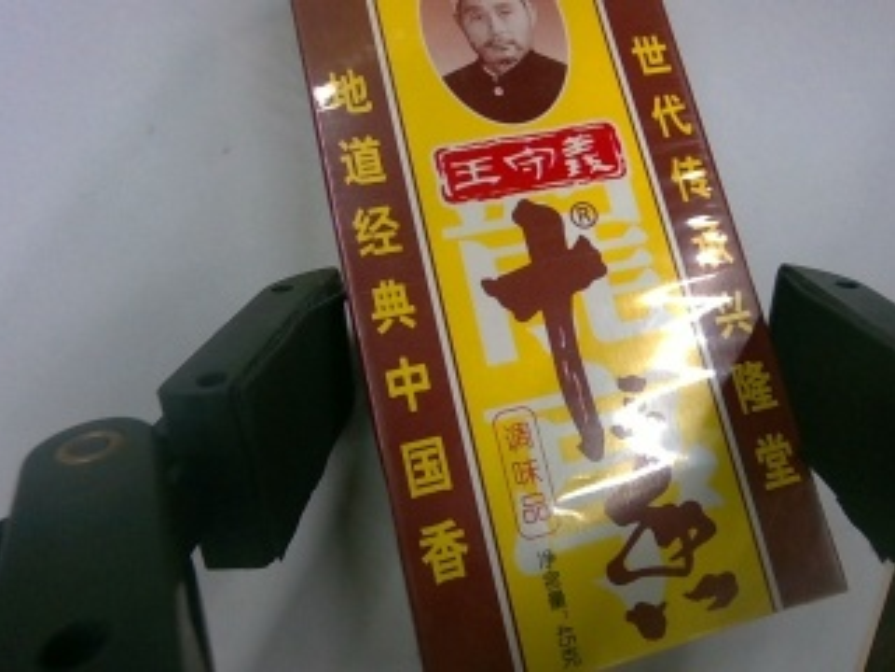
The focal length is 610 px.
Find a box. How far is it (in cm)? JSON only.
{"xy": [613, 530], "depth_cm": 8.1}
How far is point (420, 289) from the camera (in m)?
0.084
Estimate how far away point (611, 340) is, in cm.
8.6
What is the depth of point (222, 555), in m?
0.067
